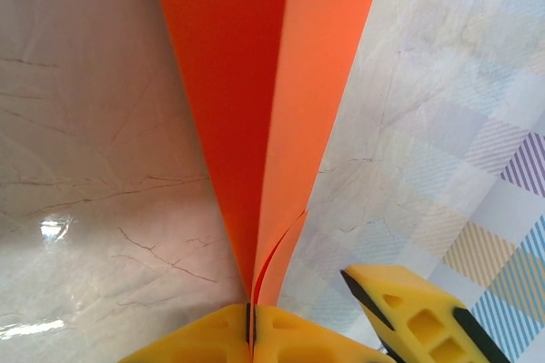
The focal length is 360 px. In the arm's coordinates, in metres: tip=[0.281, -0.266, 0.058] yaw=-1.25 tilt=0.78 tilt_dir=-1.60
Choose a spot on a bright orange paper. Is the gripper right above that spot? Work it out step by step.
Bright orange paper: at (265, 39)
Going straight down, the gripper lands at: (164, 240)
Offset right in the image: about 0.026 m
Offset up in the image: about 0.061 m
Image right, in the arm's axes = (cos(yaw), sin(yaw)) = (cos(-1.25), sin(-1.25)) = (0.315, -0.949)
Image up, in the arm's axes = (-sin(yaw), cos(yaw)) = (0.949, 0.315)
Move = offset right * image right + offset up * image up = 0.026 * (0.315, -0.949) + 0.061 * (0.949, 0.315) = (0.066, -0.005) m
Goal = tip + move = (0.281, -0.266) + (0.066, -0.005) = (0.347, -0.271) m
Length of the move = sqrt(0.066^2 + (-0.005)^2) = 0.066 m
Lined up (within 0.02 m)? 0.066 >= 0.02, so no
